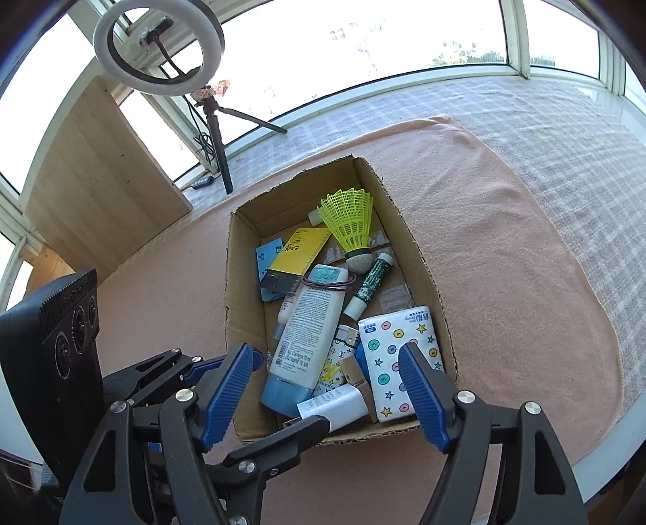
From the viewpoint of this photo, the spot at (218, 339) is 29 centimetres away.
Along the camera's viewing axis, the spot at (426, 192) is 28 centimetres out.
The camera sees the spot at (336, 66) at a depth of 41 centimetres.
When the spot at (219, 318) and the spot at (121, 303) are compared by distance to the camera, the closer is the spot at (219, 318).
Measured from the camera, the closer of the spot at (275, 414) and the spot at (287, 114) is the spot at (275, 414).
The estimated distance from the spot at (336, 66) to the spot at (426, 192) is 41 centimetres.
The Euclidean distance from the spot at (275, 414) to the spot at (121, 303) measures 50 centimetres.
